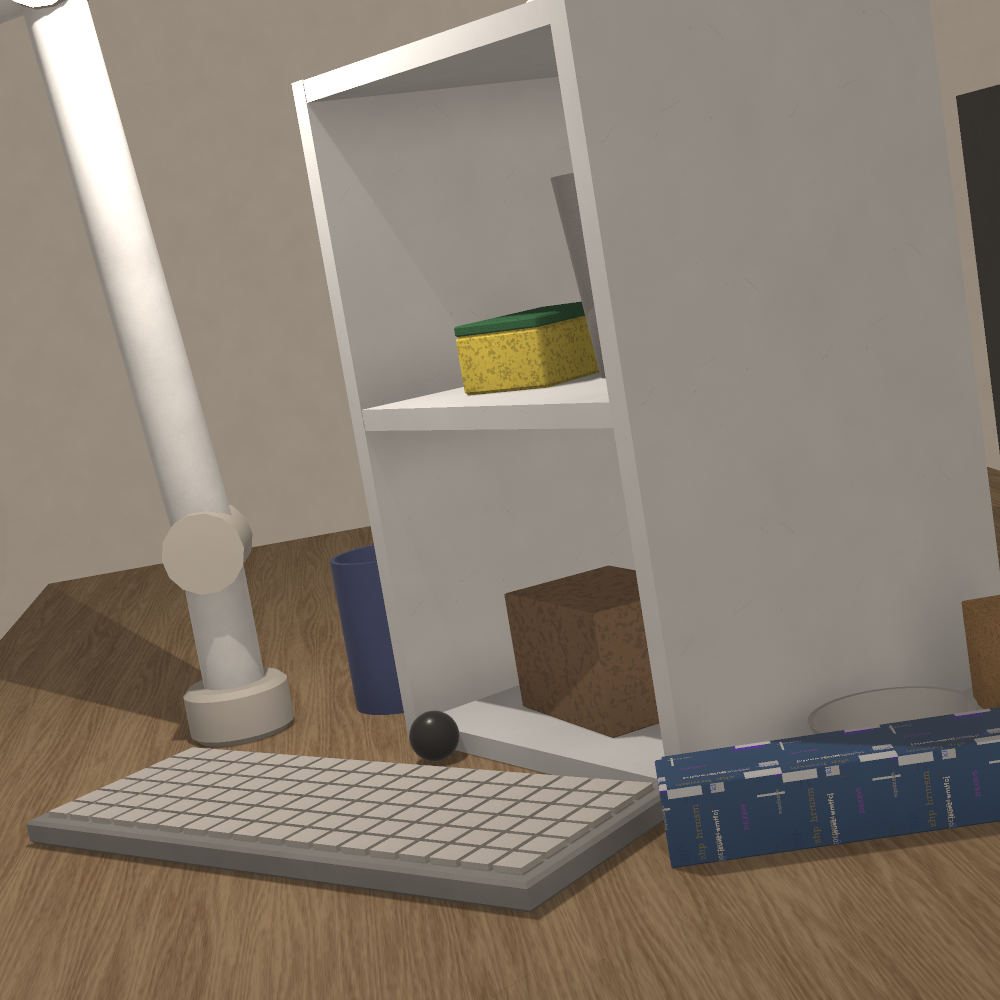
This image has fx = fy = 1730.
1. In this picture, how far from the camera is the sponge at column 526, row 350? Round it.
97 cm
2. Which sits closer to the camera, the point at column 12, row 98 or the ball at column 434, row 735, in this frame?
The ball at column 434, row 735
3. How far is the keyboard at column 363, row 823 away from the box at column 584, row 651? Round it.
17 cm
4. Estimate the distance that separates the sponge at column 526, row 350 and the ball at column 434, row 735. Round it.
23 cm
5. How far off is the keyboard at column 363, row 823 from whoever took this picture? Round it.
87 cm
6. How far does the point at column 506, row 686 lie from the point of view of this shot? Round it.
110 cm
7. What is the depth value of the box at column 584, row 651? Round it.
96 cm
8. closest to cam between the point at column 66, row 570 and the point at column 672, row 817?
The point at column 672, row 817
